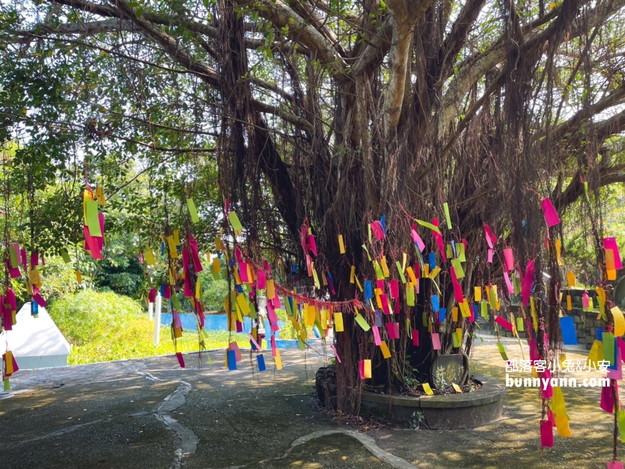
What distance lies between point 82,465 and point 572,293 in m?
9.78

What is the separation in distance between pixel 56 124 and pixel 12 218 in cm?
274

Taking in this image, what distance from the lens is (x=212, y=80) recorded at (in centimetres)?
399

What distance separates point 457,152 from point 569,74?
1422 mm

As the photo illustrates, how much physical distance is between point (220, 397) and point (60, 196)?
2.66 metres

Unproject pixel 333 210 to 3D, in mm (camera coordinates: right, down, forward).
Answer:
(169, -194, 3904)

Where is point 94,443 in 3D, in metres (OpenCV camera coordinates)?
(-1.69, 1.62, 3.76)

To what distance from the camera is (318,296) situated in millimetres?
4414

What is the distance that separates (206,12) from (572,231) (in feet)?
12.6

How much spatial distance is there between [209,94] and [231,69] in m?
0.86

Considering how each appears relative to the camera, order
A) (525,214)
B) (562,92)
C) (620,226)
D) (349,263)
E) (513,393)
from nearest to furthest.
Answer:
(525,214) → (562,92) → (349,263) → (513,393) → (620,226)

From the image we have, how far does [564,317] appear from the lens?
252 centimetres

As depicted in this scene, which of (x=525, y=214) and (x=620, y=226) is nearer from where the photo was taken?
(x=525, y=214)

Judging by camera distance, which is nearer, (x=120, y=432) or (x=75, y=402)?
(x=120, y=432)

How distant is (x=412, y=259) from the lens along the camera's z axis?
400 cm

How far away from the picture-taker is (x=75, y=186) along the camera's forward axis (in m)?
5.53

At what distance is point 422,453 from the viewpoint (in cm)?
343

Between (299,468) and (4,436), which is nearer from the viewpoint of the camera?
(299,468)

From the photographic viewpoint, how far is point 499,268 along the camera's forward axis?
4531 millimetres

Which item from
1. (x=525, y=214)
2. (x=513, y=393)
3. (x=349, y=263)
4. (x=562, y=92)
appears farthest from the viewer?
(x=513, y=393)

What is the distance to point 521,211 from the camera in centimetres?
281

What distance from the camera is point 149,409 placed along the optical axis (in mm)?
4781

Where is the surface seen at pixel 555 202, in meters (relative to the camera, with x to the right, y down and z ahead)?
(1.91, -0.25, 3.81)
